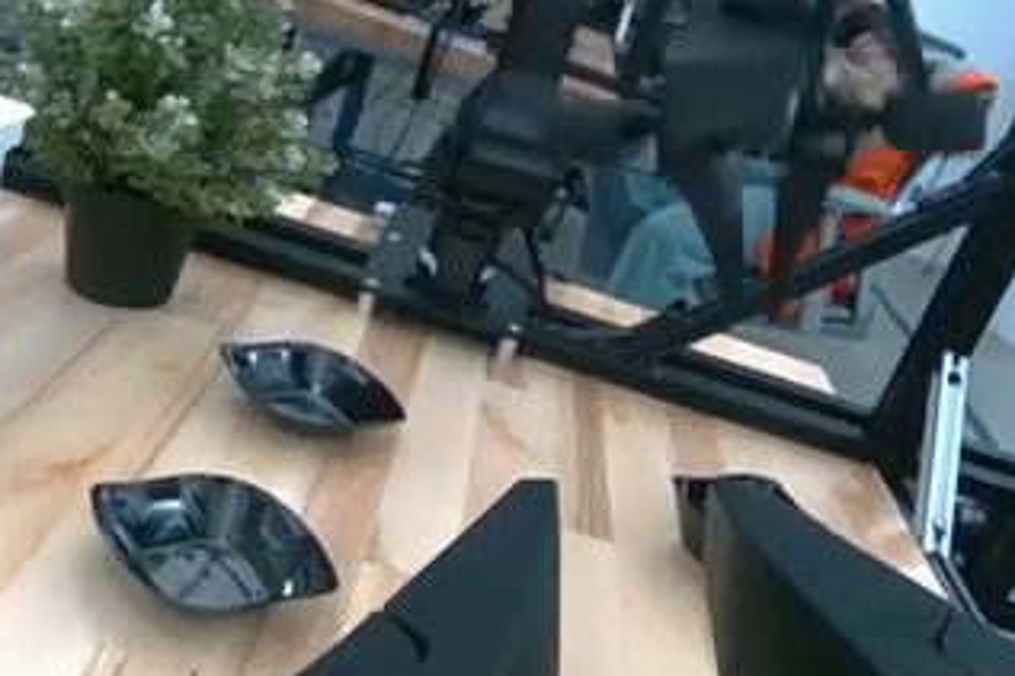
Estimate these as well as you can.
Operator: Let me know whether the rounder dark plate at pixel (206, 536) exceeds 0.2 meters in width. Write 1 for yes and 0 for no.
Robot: 0
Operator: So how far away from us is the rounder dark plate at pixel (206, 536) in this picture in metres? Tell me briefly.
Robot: The rounder dark plate at pixel (206, 536) appears at a camera distance of 0.448 meters.
